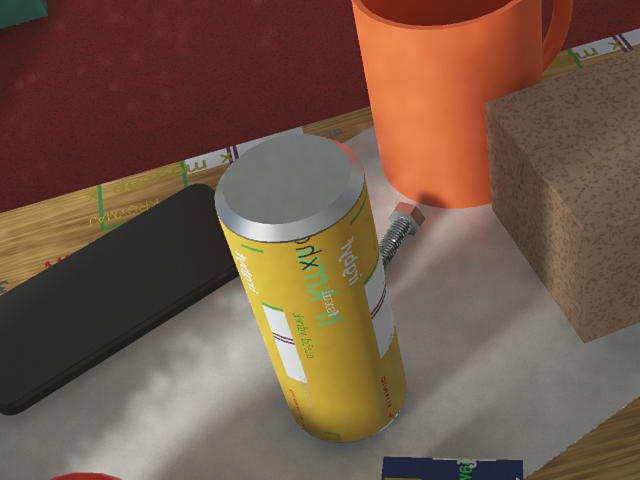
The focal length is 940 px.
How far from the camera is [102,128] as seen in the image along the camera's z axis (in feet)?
5.933

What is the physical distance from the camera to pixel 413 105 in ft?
1.454

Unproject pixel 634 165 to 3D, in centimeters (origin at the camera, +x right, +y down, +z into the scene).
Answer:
(12.9, -3.0, 38.4)

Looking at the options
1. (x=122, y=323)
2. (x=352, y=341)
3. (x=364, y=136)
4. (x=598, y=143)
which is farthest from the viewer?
(x=364, y=136)

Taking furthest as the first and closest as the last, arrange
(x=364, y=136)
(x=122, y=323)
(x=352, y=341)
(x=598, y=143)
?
1. (x=364, y=136)
2. (x=122, y=323)
3. (x=598, y=143)
4. (x=352, y=341)

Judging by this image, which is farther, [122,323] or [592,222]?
[122,323]

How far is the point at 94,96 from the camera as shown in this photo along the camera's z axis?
1887 millimetres

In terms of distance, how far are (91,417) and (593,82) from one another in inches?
10.89

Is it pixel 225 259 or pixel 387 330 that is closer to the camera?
pixel 387 330

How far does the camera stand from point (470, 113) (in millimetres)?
440

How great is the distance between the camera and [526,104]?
42.3 centimetres

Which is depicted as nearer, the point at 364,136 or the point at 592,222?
the point at 592,222

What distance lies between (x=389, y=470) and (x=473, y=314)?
100 millimetres

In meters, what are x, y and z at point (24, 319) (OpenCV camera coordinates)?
(-0.150, 0.040, 0.476)

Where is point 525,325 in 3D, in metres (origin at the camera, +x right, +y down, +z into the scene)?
(0.093, 0.039, 0.427)

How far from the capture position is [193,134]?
5.721ft

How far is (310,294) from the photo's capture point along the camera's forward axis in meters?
0.327

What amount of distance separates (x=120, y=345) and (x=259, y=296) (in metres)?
0.145

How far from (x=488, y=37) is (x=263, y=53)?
4.951ft

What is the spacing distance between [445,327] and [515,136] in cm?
9.3

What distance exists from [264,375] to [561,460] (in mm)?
138

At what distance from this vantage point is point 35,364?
17.87 inches

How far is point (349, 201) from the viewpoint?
313mm
